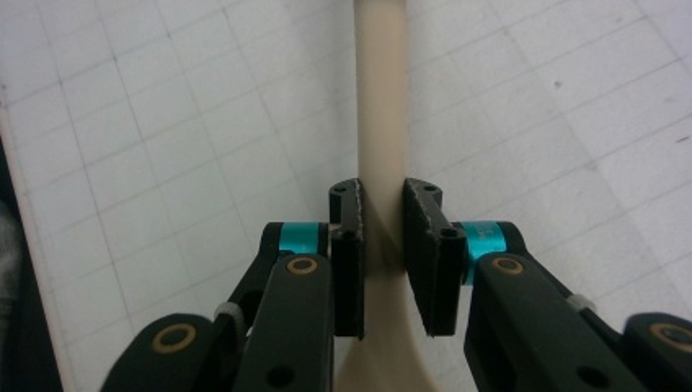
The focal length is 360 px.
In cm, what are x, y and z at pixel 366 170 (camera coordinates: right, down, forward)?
(0.6, -0.7, 10.0)

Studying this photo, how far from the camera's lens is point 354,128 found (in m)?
0.13

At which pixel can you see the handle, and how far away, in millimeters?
(381, 123), 96 millimeters

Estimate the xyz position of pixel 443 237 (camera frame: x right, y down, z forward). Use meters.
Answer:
(0.019, 0.008, 0.070)

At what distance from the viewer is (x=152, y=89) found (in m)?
0.14

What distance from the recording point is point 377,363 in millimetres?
88

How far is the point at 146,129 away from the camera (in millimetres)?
135

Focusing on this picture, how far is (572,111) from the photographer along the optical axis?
12.5 cm

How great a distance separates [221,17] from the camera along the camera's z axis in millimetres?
142

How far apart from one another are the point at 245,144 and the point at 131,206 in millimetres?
47

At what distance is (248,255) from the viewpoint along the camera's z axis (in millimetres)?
122

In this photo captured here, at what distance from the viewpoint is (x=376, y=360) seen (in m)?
0.09

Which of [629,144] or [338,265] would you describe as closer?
[338,265]

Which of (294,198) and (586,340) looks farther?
(294,198)

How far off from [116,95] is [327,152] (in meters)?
0.09

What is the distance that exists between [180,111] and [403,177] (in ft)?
0.30

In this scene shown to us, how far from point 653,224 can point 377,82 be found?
10.2 cm

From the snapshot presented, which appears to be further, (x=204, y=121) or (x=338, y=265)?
(x=204, y=121)
